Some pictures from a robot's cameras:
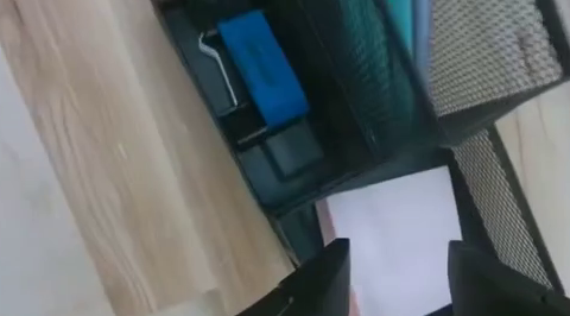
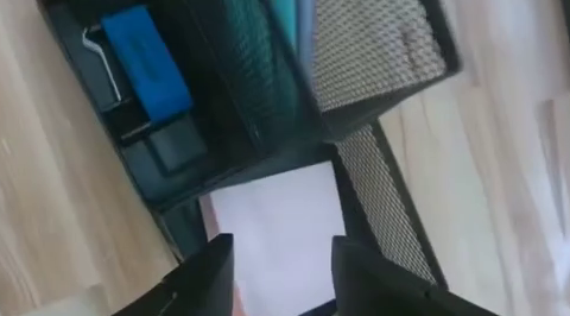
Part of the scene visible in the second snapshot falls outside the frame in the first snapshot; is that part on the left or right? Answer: right
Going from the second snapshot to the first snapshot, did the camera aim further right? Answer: no
